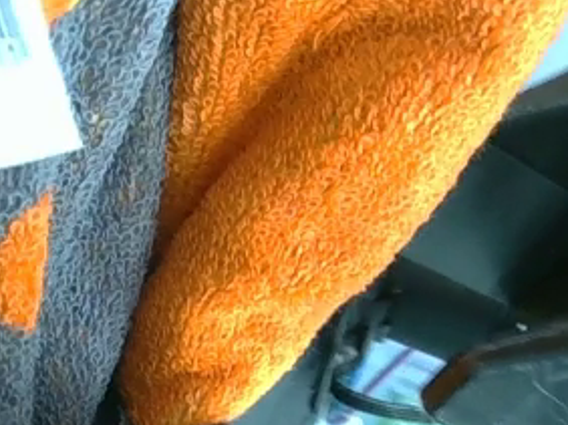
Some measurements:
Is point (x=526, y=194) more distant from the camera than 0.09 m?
Yes.
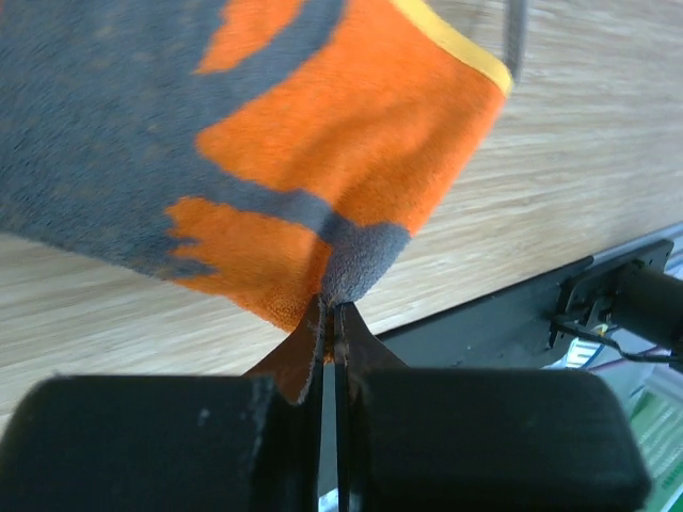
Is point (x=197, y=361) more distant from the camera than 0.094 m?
Yes.
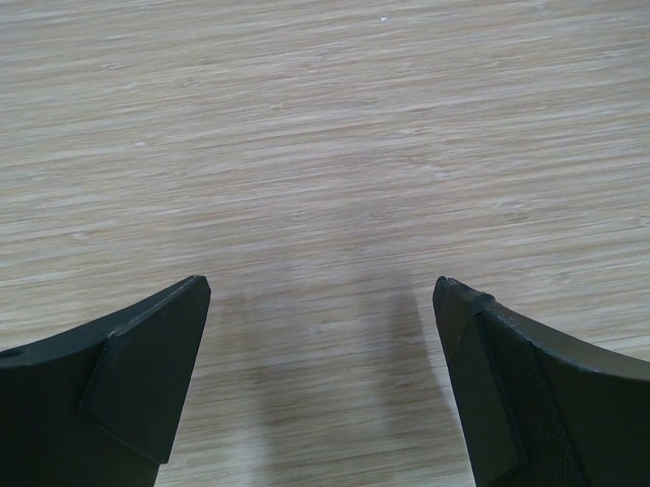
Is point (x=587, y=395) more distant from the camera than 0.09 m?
No.
